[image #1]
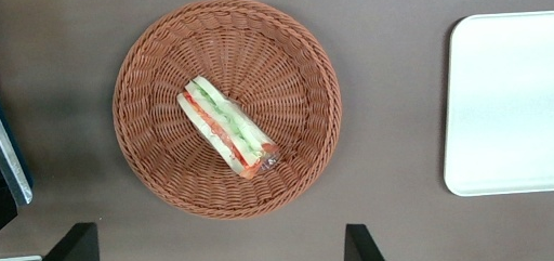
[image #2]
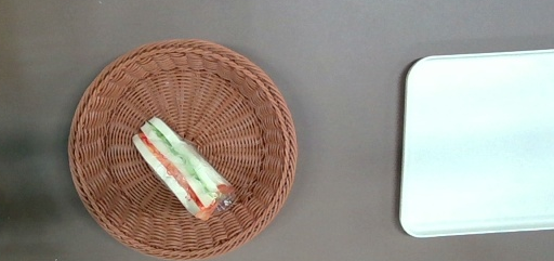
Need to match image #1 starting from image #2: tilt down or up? Down
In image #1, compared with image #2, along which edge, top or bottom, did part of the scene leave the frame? Top
